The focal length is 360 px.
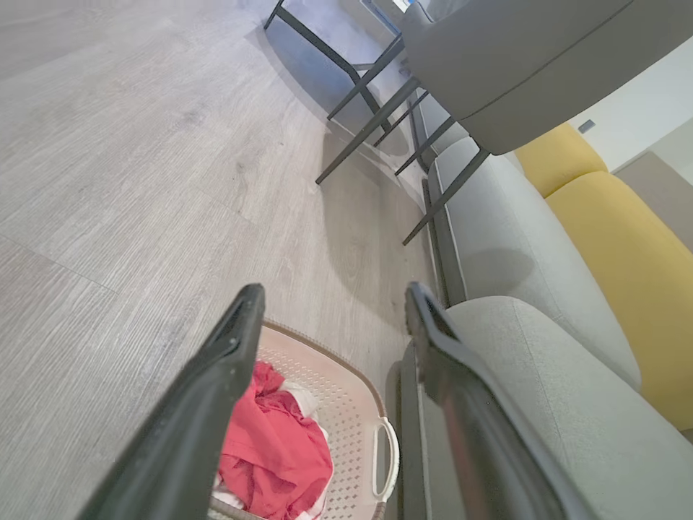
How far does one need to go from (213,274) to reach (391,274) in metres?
0.566

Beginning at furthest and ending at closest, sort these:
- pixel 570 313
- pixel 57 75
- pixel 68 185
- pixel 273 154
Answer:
1. pixel 273 154
2. pixel 570 313
3. pixel 57 75
4. pixel 68 185

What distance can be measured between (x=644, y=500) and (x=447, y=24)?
99.7cm

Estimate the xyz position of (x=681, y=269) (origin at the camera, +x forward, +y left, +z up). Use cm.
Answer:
(129.1, -126.3, -3.5)

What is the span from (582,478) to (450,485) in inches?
7.07

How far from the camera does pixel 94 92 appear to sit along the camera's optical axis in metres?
0.713

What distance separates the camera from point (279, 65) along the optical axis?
4.617 ft

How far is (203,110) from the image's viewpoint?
0.921m

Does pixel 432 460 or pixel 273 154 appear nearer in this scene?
pixel 432 460

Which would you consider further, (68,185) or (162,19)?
(162,19)

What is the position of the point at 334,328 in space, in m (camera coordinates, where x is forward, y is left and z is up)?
(0.795, 0.027, -0.154)

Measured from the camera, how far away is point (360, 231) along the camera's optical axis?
110.1 cm

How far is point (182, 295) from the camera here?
0.604 metres

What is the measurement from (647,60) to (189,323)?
109.8 cm

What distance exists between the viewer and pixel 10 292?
0.443 m

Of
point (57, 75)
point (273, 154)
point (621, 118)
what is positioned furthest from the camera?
point (621, 118)

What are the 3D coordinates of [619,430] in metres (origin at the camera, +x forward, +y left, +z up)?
(0.559, -0.438, -0.274)

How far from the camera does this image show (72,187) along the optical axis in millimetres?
577

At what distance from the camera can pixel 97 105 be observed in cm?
70.2

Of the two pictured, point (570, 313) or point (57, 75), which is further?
point (570, 313)

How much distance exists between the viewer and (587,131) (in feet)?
7.920

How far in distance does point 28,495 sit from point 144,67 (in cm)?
91.1

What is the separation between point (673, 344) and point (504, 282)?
705 mm
